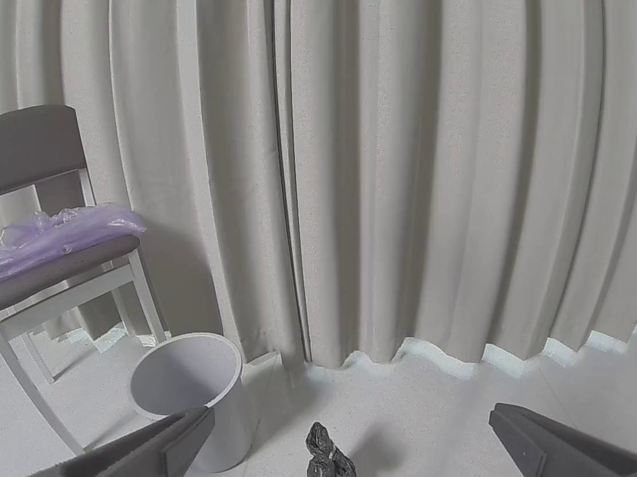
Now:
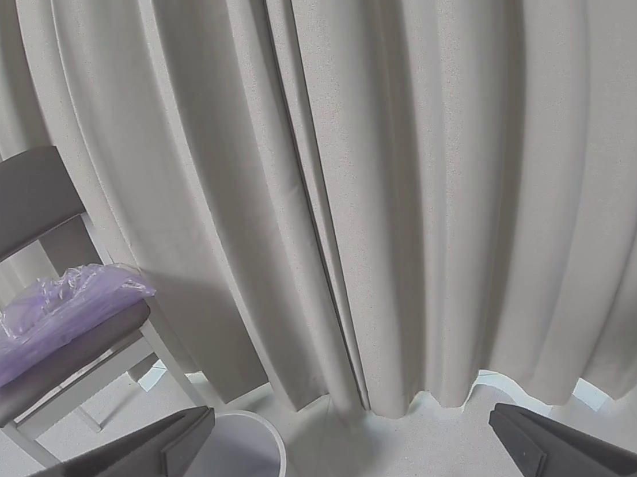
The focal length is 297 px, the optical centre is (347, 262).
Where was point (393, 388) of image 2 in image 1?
[332, 340]
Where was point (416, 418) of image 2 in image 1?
[351, 371]
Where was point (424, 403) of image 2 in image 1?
[359, 360]
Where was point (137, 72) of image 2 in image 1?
[166, 59]
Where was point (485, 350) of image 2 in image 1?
[410, 317]
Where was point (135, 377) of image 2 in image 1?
[93, 336]
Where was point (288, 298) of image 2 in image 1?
[253, 248]
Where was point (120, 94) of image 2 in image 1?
[150, 73]
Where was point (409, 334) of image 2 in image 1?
[346, 285]
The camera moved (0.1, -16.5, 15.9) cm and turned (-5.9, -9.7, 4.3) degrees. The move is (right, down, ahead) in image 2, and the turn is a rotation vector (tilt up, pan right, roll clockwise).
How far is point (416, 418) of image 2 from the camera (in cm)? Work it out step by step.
In image 1: (351, 371)
Lens distortion: too large to triangulate
Depth by eye ≈ 67.8 cm
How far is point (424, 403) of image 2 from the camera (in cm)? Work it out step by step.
In image 1: (359, 360)
Lens distortion: too large to triangulate
Depth by eye ≈ 70.9 cm
